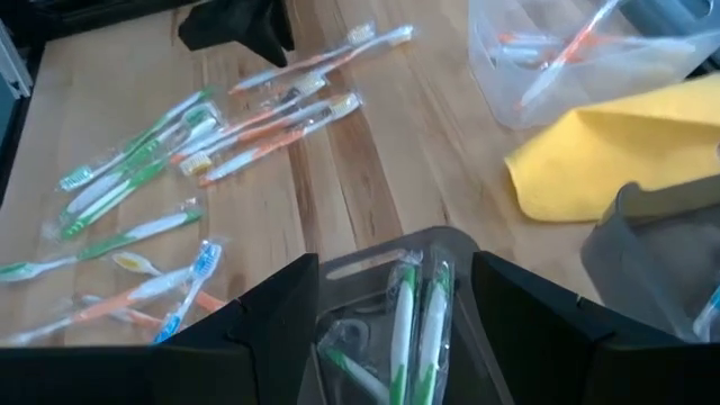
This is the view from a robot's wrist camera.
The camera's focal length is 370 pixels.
Which way, right or left, should you tell someone standing behind the camera and facing the same way to turn so the toothbrush at (210,249) is straight ahead?
Answer:
left
Would turning the camera left reduce the error in centring the yellow cloth at (641,138)?
Answer:
no
